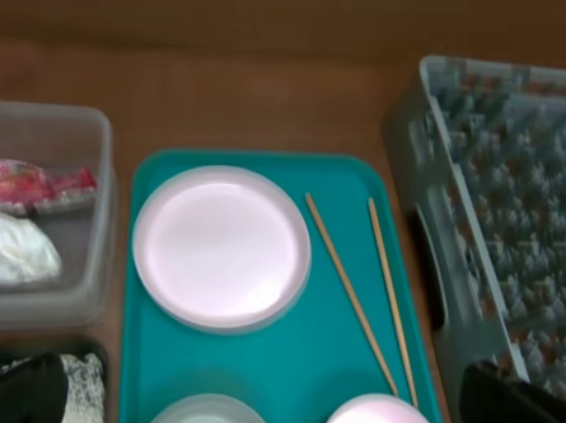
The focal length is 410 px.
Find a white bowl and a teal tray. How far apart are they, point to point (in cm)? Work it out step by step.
White bowl: pixel (220, 239), depth ≈ 45.3 cm
Teal tray: pixel (294, 367), depth ≈ 41.4 cm
Difference in the image plane ≈ 15.0 cm
Depth difference = 45.3 − 41.4 = 3.9 cm
Distance = √(difference in the image plane² + depth difference²) = √(15.0² + 3.9²) = 15.5 cm
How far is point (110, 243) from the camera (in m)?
0.402
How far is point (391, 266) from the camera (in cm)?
48.1
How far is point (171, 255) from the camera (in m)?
0.434
